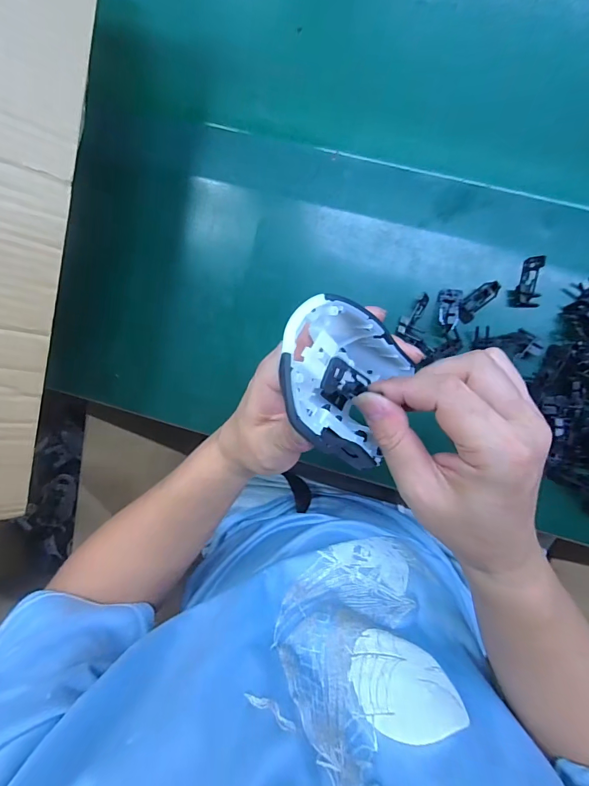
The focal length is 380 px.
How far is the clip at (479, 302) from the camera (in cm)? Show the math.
Edges: (459, 319), (498, 282)
Actual size ≈ 5.1 cm
Apparent size = √((498 − 459)² + (319 − 282)²) = 54 px
Depth = focal length × actual size ÷ apparent size = 380 × 5.1 ÷ 54 = 35.9 cm
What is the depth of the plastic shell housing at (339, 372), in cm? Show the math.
Edges: (365, 308), (313, 447)
Actual size ≈ 8.3 cm
Apparent size = √((365 − 313)² + (447 − 308)²) = 148 px
Depth = focal length × actual size ÷ apparent size = 380 × 8.3 ÷ 148 = 21.3 cm
